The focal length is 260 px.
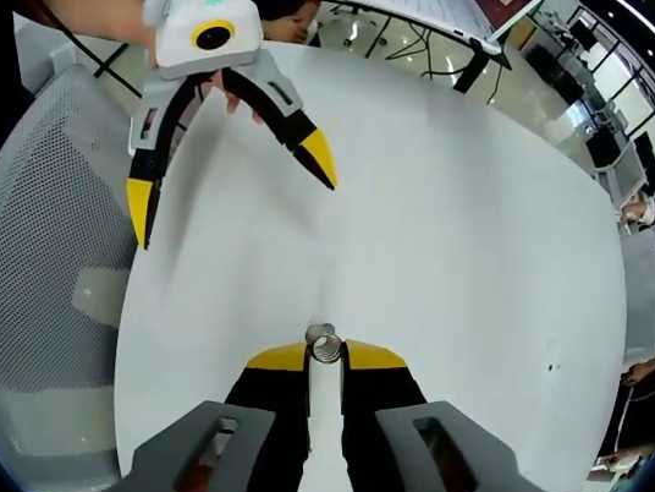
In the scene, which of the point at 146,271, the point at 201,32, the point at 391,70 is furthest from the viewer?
the point at 391,70

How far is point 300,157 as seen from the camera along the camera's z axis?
0.636ft

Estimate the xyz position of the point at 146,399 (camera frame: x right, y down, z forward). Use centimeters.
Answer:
(-17.6, 15.6, 17.5)

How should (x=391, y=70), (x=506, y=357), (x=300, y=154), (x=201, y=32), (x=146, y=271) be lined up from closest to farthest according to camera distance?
(x=201, y=32), (x=300, y=154), (x=146, y=271), (x=506, y=357), (x=391, y=70)

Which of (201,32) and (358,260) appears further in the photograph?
(358,260)

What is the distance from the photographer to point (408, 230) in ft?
0.909

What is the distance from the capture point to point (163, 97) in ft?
0.448

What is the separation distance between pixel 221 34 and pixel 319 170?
126 millimetres

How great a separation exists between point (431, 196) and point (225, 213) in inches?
9.40

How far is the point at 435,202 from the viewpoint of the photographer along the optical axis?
296 millimetres

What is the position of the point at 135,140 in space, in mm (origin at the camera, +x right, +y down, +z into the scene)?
(-135, -73, 134)

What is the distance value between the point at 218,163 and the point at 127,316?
193 mm

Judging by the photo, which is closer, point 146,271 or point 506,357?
point 146,271

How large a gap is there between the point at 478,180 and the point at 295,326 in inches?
12.37

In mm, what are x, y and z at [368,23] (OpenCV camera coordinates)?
(372, -1860, 1576)

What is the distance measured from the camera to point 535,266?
0.305m

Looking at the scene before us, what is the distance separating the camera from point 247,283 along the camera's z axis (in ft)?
0.758

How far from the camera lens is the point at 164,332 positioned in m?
0.201

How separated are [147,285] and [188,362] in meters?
0.086

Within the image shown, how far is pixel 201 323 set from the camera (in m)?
0.212

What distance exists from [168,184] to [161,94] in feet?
0.417

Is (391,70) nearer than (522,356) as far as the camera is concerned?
No

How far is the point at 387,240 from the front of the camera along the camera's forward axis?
0.269 meters
